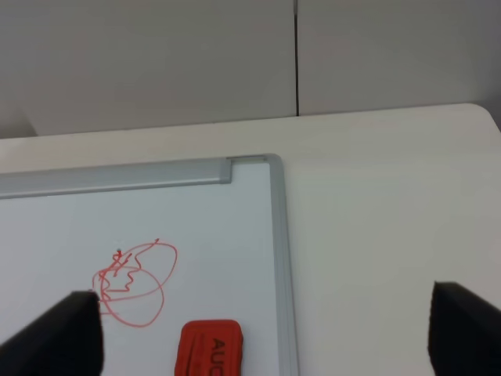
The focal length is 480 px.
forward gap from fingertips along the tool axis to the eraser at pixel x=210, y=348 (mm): 246
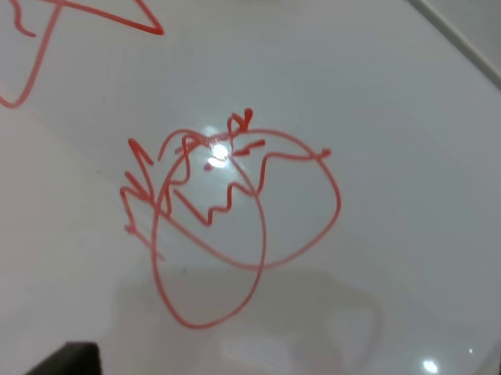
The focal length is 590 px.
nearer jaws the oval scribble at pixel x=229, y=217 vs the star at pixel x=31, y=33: oval scribble
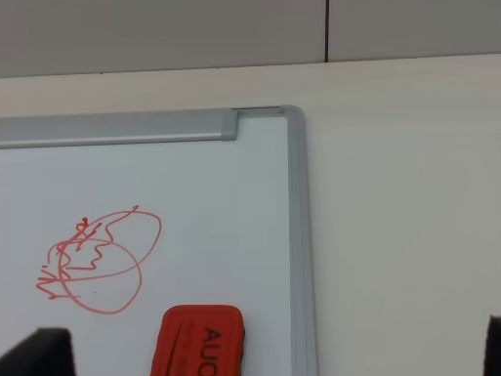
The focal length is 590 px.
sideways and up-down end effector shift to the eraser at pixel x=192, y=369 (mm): 42 to the left and 177 down
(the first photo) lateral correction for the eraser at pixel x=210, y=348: left
